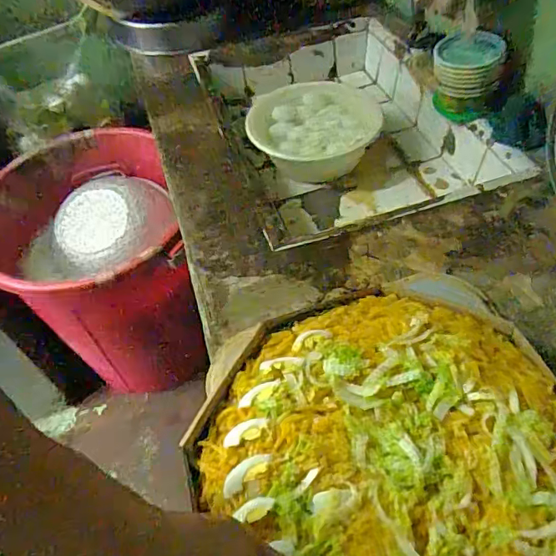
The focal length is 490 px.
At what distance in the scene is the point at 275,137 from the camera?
0.924 m

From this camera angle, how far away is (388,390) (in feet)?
1.543

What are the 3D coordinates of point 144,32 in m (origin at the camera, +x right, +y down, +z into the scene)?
(-0.275, -0.516, 1.046)

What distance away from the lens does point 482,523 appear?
388 mm

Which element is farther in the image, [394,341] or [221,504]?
[394,341]

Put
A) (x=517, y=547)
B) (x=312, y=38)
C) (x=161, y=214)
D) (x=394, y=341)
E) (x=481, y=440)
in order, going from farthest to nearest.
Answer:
(x=161, y=214), (x=312, y=38), (x=394, y=341), (x=481, y=440), (x=517, y=547)

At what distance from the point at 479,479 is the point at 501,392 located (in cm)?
8.3

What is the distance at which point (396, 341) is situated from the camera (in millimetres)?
497

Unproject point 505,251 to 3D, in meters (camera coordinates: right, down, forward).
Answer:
(0.310, -0.036, 0.640)

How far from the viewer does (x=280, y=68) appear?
1105 mm

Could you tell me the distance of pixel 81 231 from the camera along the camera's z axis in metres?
1.208

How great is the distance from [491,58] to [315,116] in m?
0.319

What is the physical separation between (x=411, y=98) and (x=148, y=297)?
0.684 meters

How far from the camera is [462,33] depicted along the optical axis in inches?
30.04

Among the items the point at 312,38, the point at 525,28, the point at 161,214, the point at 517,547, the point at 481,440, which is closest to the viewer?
the point at 517,547

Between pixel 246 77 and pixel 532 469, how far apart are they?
0.998m

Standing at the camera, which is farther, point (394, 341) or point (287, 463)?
point (394, 341)

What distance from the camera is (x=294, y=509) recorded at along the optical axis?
416mm

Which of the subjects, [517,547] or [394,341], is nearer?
[517,547]

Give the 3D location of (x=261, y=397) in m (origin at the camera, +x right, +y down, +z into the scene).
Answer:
(-0.014, 0.115, 0.479)

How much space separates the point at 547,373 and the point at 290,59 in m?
0.886

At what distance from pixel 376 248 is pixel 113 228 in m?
0.753

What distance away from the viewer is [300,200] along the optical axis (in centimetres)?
90.2
